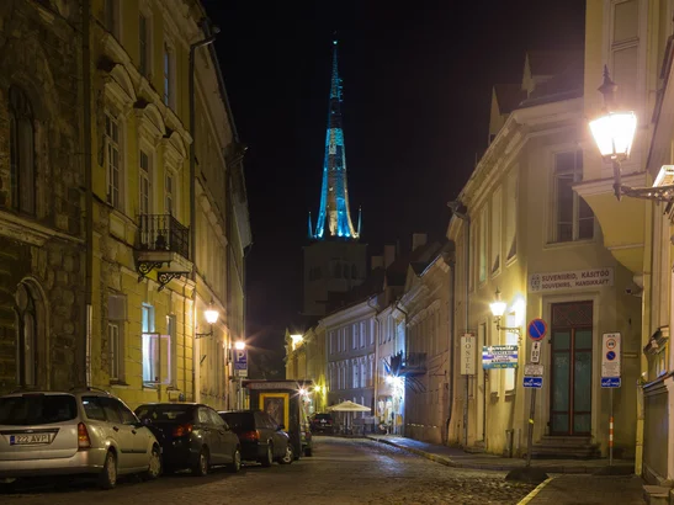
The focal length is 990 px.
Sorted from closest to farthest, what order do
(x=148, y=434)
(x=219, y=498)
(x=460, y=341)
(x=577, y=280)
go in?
1. (x=219, y=498)
2. (x=148, y=434)
3. (x=577, y=280)
4. (x=460, y=341)

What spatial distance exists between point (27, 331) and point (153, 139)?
28.9ft

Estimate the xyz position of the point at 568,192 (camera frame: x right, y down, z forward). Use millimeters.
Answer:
(6262, -1615, 26686)

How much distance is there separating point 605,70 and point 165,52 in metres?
17.6

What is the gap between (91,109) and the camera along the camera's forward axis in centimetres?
2014

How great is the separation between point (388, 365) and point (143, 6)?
40.8 meters

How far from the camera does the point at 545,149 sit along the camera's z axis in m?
27.0

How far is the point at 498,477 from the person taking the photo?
21.1 metres

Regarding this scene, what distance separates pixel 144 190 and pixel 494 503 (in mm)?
13567

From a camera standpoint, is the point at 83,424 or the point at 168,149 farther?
the point at 168,149

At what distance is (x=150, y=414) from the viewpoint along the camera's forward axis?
2002 cm

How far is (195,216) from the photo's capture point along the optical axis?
31.7 metres

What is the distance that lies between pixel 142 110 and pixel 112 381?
259 inches

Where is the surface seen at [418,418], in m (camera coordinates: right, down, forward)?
(4.26, 8.67, 51.76)

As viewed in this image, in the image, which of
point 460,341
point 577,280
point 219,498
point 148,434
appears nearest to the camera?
point 219,498

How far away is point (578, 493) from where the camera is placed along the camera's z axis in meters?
16.1

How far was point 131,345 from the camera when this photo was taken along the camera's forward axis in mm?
22829

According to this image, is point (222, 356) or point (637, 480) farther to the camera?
point (222, 356)

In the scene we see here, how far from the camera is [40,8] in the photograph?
18.3 metres

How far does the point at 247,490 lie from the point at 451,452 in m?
17.3

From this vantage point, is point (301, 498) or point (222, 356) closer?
point (301, 498)

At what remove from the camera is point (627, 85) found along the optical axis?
19567 mm

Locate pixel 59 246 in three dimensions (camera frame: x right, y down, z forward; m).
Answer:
(-5.29, -0.11, 18.98)
